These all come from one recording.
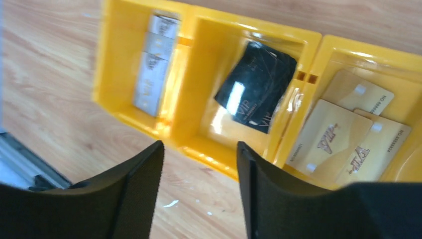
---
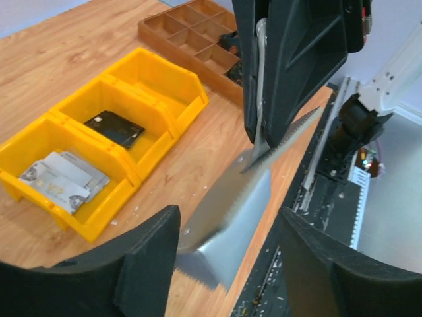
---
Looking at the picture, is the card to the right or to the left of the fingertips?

Left.

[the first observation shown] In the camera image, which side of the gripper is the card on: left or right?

Right.

